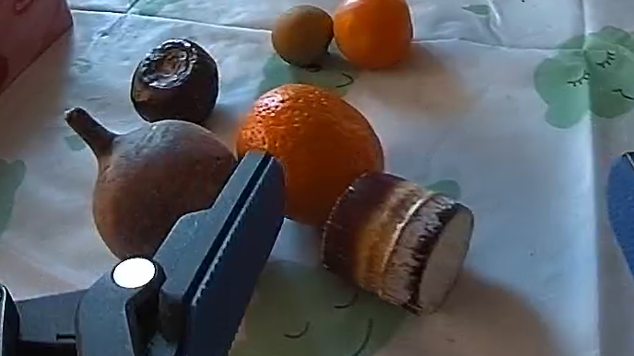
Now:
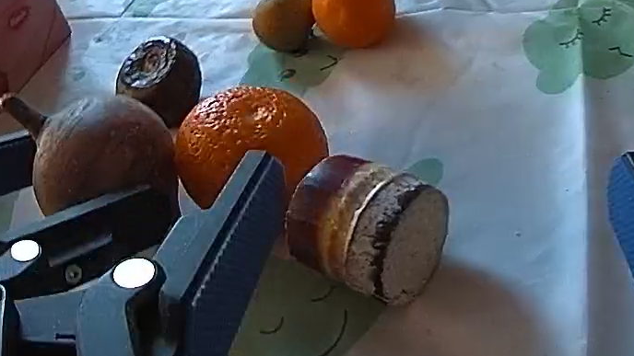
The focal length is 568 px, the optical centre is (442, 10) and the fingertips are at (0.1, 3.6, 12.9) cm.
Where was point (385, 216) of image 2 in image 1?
[426, 231]
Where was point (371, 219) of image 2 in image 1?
[413, 233]
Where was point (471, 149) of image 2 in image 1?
[487, 173]
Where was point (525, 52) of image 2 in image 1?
[535, 87]
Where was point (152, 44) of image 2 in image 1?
[171, 46]
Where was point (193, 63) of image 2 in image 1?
[213, 69]
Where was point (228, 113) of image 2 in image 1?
[285, 125]
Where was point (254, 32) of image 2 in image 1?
[272, 44]
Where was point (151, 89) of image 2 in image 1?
[171, 92]
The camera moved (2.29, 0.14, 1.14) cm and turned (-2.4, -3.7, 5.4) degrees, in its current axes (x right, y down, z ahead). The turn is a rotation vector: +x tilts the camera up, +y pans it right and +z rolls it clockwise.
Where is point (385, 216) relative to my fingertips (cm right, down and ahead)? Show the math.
In image 1: (426, 231)
Lens distortion: small
With the camera's turn undone = (426, 231) rotated by (2.4, 3.7, -5.4) degrees = (482, 203)
Parallax in x = 482 - 385 = 97 px
Pixels from centre = 482 - 442 = 40 px
Depth = (focal length * move right - pixels from centre * move ahead) / parallax = (568 * 2.29 - 40 * 1.14) / 97 = (1300.72 - 45.6) / 97 = 1255.12 / 97 = 12.9 cm
Right of the camera ≈ -1.4 cm
Down from the camera ≈ 4.9 cm
Offset = (right, down, depth) - fingertips = (-1.4, 4.9, 12.9) - (0.1, 3.6, 12.9) = (-1.5, 1.3, 0.0) cm
Between the fingers? maybe
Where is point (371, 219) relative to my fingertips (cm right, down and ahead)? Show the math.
In image 1: (413, 233)
Lens distortion: small
With the camera's turn undone = (413, 233) rotated by (2.4, 3.7, -5.4) degrees = (469, 206)
Parallax in x = 469 - 371 = 98 px
Pixels from centre = 469 - 442 = 27 px
Depth = (focal length * move right - pixels from centre * move ahead) / parallax = (568 * 2.29 - 27 * 1.14) / 98 = (1300.72 - 30.78) / 98 = 1269.94 / 98 = 13.0 cm
Right of the camera ≈ -1.7 cm
Down from the camera ≈ 5.1 cm
Offset = (right, down, depth) - fingertips = (-1.7, 5.1, 13.0) - (0.1, 3.6, 12.9) = (-1.8, 1.5, 0.1) cm
Between the fingers? maybe
